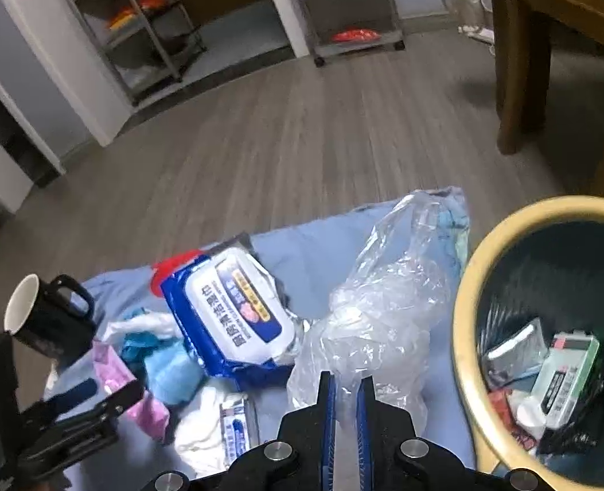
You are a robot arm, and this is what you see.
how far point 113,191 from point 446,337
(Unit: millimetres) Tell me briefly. The segment joining point 113,191 and point 446,337 has a length of 1333 mm.
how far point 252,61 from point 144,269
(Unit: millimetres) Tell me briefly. The segment joining point 252,61 and point 144,269 has a length of 1484 mm.
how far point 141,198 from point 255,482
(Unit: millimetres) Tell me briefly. The segment joining point 141,198 and point 255,482 has a length of 1155 mm.
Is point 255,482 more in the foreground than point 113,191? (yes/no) yes
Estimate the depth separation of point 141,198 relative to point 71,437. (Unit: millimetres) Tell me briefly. Point 141,198 is farther from the camera than point 71,437 by 895 mm.
